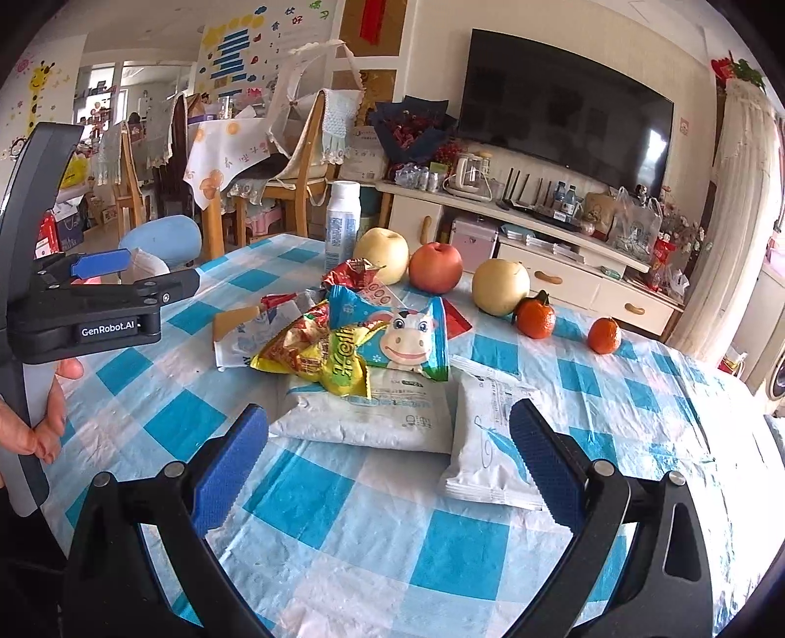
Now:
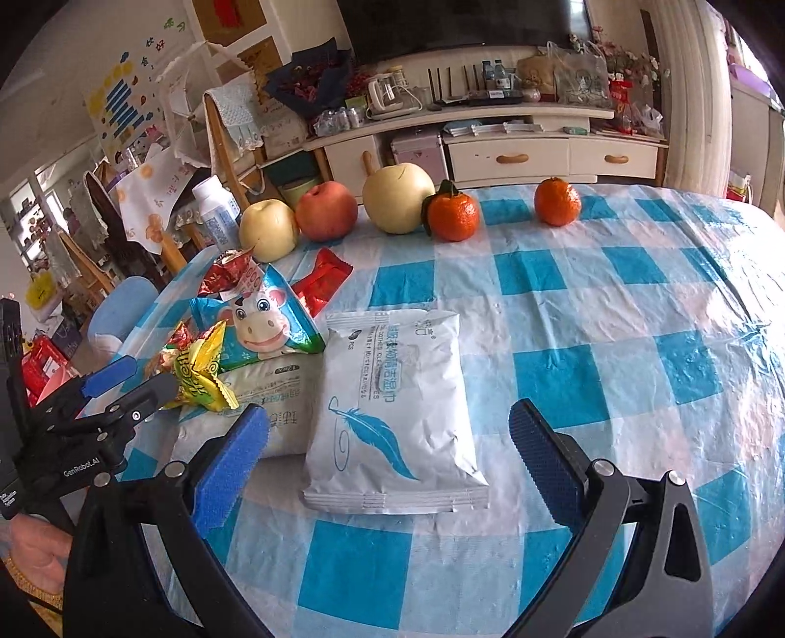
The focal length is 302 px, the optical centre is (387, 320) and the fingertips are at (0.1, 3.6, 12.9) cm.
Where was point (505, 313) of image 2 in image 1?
[564, 400]
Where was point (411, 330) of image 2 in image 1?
[517, 389]
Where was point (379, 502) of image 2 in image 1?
[501, 496]
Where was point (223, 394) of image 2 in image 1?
[366, 383]
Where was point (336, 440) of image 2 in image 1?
[483, 446]
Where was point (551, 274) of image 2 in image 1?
[593, 384]
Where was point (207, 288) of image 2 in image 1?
[335, 281]
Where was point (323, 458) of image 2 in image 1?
[473, 456]
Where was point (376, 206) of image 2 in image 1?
[489, 286]
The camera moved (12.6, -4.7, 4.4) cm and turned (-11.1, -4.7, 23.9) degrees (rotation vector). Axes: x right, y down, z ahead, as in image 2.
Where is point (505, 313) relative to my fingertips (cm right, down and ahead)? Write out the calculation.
Match in image 1: (564, 400)
Lens distortion: too large to triangulate
Depth ≈ 21.1 cm
Right of the camera ≈ 8.7 cm
Down from the camera ≈ -0.5 cm
From the fingertips = (right, down, depth) − fingertips = (8.7, -0.5, 21.1) − (0.1, 3.6, 12.9) = (8.6, -4.1, 8.2) cm
Between the fingers? no
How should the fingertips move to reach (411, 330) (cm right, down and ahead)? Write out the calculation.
Match in image 1: (517, 389)
Lens distortion: too large to triangulate
Depth ≈ 19.6 cm
Right of the camera = (x − centre x) × depth ÷ focal length = (411 − 387) × 19.6 ÷ 302 = 1.6 cm
Down from the camera = (y − centre y) × depth ÷ focal length = (330 − 320) × 19.6 ÷ 302 = 0.6 cm
From the fingertips = (right, down, depth) − fingertips = (1.6, 0.6, 19.6) − (0.1, 3.6, 12.9) = (1.5, -3.0, 6.7) cm
Between the fingers? no
